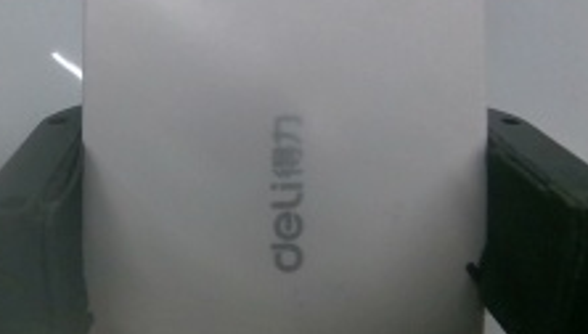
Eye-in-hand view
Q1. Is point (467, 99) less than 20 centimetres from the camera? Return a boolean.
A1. true

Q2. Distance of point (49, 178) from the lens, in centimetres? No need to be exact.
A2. 7

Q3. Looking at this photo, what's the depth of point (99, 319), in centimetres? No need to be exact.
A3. 8

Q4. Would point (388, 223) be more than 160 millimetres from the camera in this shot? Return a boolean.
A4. false

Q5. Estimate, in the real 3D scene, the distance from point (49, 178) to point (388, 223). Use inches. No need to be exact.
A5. 2

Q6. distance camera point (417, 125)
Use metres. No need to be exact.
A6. 0.09

